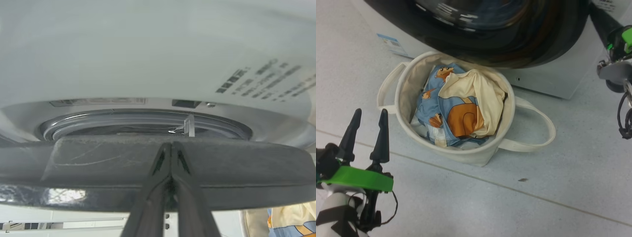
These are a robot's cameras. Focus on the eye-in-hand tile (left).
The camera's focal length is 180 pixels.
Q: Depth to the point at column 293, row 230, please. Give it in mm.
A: I'd say 315 millimeters.
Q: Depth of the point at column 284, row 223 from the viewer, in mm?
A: It's 339 millimeters away.
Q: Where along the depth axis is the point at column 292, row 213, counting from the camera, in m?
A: Depth: 0.323 meters.
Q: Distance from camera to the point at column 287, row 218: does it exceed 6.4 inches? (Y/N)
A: Y
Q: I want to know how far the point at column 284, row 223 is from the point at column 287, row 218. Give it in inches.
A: Straight line: 0.5 inches.
